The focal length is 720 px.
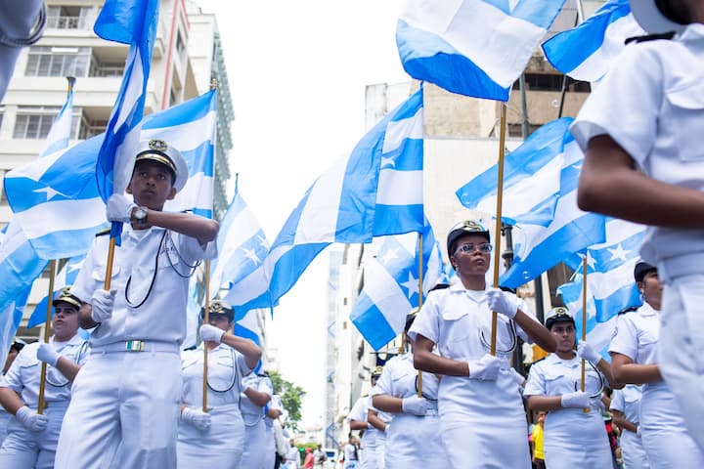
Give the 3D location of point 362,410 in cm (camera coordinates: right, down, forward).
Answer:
(21, 369, 1494)

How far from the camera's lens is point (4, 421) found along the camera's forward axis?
28.0 ft

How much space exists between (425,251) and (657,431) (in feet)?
16.2

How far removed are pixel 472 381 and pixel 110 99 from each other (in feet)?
103

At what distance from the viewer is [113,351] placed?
461 centimetres

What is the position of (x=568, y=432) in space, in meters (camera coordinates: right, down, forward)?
(2.10, 1.92, 6.94)

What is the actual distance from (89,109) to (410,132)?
28.5 meters

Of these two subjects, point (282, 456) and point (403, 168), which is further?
point (282, 456)

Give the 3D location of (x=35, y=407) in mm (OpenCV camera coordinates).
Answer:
(-3322, 1823, 7512)

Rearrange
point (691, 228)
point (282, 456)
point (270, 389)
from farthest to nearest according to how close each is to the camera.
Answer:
point (282, 456) > point (270, 389) > point (691, 228)

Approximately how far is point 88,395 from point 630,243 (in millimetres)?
6263

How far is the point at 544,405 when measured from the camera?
709cm

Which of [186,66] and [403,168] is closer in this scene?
[403,168]

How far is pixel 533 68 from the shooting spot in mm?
28891

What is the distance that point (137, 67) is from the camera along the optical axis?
532 cm

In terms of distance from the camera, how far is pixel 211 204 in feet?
24.1

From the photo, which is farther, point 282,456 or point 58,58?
point 58,58

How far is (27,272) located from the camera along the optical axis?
787 centimetres

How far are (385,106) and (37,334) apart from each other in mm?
21663

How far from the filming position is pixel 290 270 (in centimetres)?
792

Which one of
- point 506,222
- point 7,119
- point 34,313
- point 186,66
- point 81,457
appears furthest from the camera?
point 186,66

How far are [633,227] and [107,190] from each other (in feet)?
18.0

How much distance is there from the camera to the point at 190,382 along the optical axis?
8406 mm
